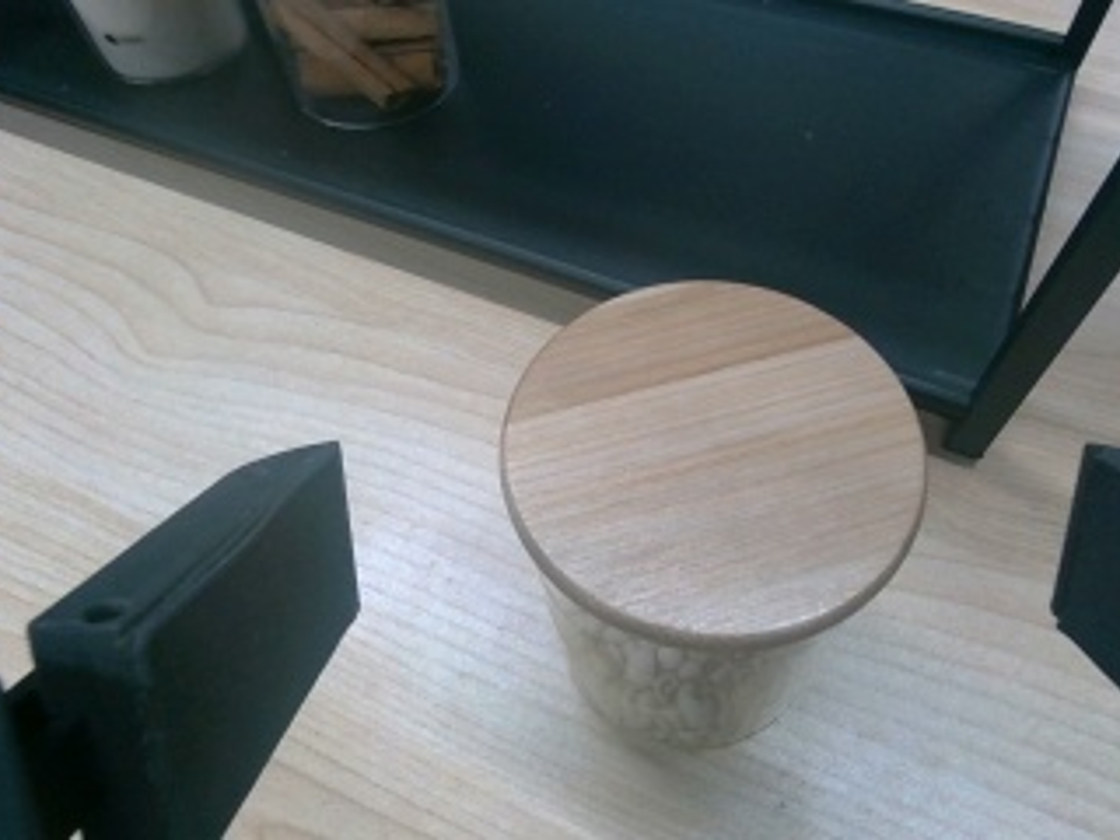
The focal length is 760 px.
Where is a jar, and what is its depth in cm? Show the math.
Pixel: (712, 509)
Edges: (533, 363), (842, 621)
Apparent size = sqrt((842 - 533)^2 + (621 - 363)^2) = 403 px
True size: about 6.1 cm
Depth = focal length * true size / apparent size = 760 * 6.1 / 403 = 11.5 cm
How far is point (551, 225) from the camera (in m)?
0.250
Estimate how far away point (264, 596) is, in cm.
7.3
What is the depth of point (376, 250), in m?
0.260
